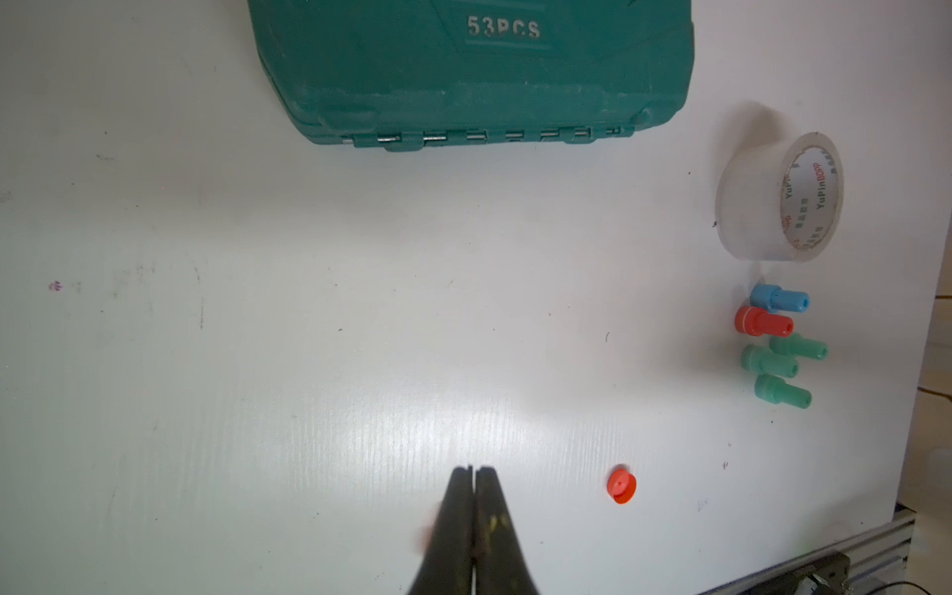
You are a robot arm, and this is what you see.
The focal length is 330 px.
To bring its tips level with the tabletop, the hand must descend 13.2 cm.
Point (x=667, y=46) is 5.5 cm above the tabletop.
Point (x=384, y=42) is 5.3 cm above the tabletop.
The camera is 21.5 cm above the tabletop.
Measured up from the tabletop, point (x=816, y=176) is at 3.3 cm.
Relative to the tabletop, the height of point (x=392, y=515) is 0.0 cm.
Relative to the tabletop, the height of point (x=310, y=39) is 5.4 cm.
